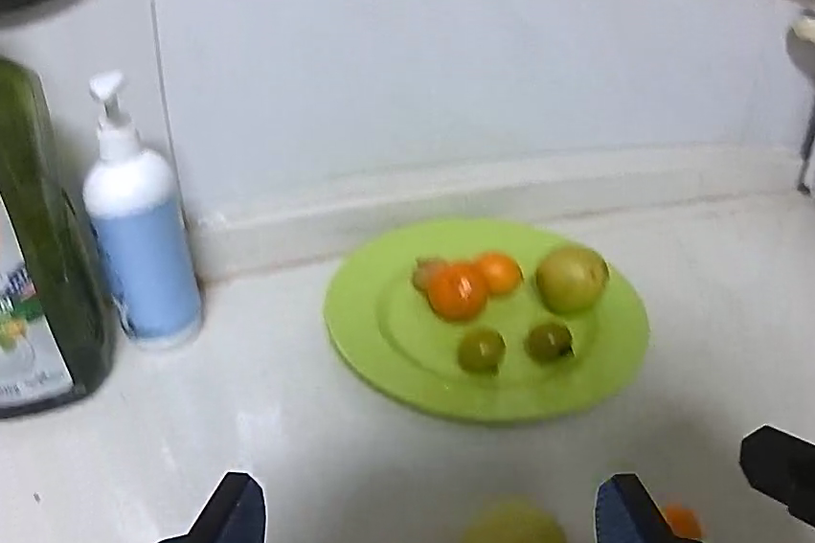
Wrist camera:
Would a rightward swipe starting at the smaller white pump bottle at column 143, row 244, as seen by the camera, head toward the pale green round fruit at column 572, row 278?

yes

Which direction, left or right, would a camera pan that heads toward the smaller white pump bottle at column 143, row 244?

left

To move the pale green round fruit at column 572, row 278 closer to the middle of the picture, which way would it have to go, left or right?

left

